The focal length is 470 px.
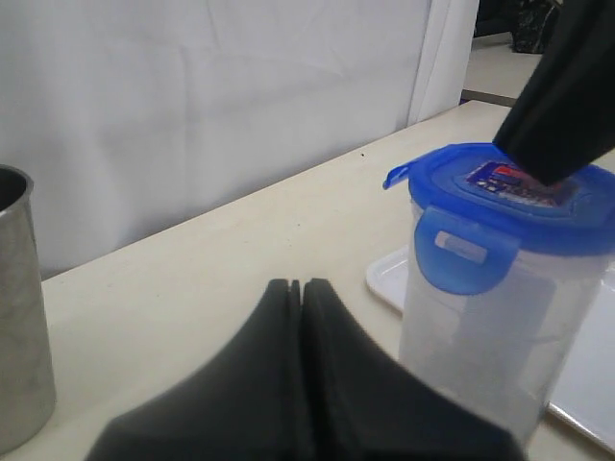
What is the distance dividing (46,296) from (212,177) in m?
0.208

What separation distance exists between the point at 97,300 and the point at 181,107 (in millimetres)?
201

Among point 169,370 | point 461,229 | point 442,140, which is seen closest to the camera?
point 461,229

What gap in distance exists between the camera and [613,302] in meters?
0.393

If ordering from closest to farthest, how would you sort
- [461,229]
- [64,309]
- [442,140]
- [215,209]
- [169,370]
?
[461,229] < [169,370] < [64,309] < [215,209] < [442,140]

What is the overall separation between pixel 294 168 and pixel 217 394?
0.580 meters

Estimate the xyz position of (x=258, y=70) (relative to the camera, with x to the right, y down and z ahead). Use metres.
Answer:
(-0.054, -0.157, 0.536)

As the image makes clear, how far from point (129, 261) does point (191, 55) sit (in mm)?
207

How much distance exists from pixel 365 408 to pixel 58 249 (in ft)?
1.408

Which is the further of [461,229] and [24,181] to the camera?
[24,181]

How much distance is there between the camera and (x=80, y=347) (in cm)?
34.2

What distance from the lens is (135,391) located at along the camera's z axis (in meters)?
0.307

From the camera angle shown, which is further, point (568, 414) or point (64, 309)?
point (64, 309)

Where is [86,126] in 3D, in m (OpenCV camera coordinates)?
(-0.188, -0.071, 0.408)

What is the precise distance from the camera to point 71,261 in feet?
1.439

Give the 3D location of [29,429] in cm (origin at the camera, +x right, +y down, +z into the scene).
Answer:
(-15.9, 12.7, 27.4)

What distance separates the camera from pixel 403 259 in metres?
0.444

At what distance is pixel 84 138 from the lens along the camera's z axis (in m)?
0.410

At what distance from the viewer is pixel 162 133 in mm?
468

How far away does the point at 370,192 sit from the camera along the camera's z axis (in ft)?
1.922

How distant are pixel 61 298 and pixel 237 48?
29.8 centimetres

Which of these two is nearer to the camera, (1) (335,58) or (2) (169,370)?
(2) (169,370)

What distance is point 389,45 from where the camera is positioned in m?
0.718
